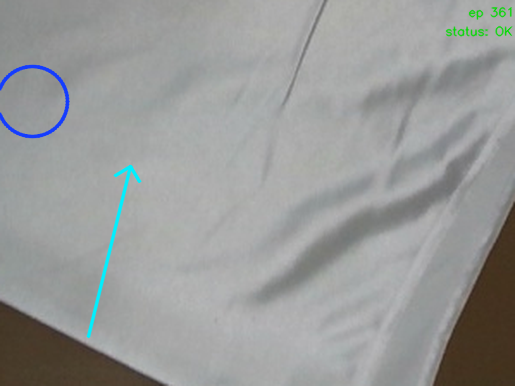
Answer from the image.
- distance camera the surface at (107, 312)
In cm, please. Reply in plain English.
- The depth is 44.2 cm.
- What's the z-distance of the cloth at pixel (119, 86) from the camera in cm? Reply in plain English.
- Approximately 42.1 cm.
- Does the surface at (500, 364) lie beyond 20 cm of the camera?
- Yes
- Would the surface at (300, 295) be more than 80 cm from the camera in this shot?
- No
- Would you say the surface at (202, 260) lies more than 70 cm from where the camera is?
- No
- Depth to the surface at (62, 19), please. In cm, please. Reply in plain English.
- Depth: 41.2 cm.
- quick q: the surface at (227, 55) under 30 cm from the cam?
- No
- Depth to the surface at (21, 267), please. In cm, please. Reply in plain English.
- The surface at (21, 267) sits about 43.4 cm away.
